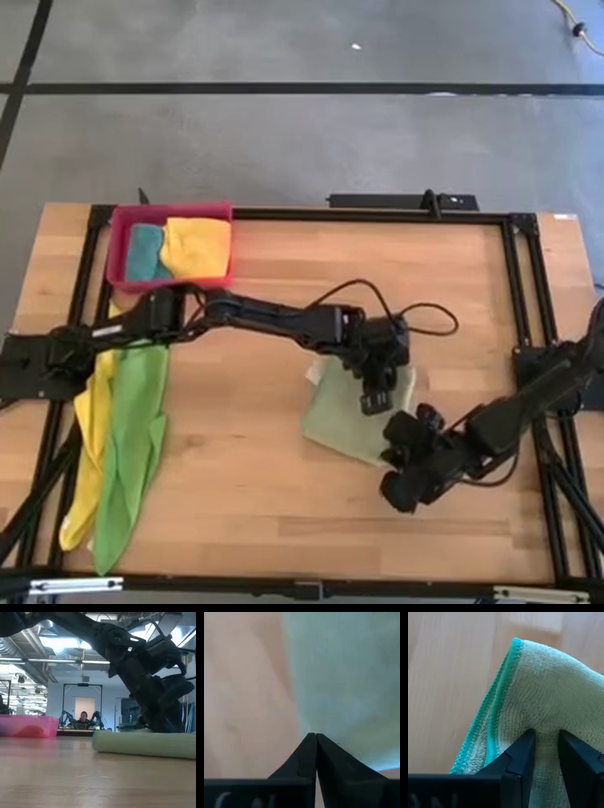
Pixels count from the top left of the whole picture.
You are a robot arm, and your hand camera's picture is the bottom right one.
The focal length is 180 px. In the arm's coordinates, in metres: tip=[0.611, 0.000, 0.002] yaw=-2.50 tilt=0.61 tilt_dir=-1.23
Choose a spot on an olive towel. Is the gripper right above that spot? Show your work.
Olive towel: pixel (593, 719)
Going straight down, the gripper lands at: (545, 740)
Gap right in the image ≈ 0.028 m
Gap up in the image ≈ 0.012 m
Image right, in the arm's axes = (cos(yaw), sin(yaw)) = (cos(-2.50), sin(-2.50)) = (-0.801, -0.598)
Image up, in the arm's axes = (-sin(yaw), cos(yaw)) = (0.598, -0.801)
Move = gap right · image right + gap up · image up = 0.028 · (-0.801, -0.598) + 0.012 · (0.598, -0.801) = (-0.015, -0.026) m
Goal = tip + move = (0.611, 0.000) + (-0.015, -0.026) = (0.596, -0.026) m
Distance to move = √((-0.015)² + (-0.026)²) = 0.030 m
Lined up (within 0.02 m)? 0.030 ≥ 0.02, so no
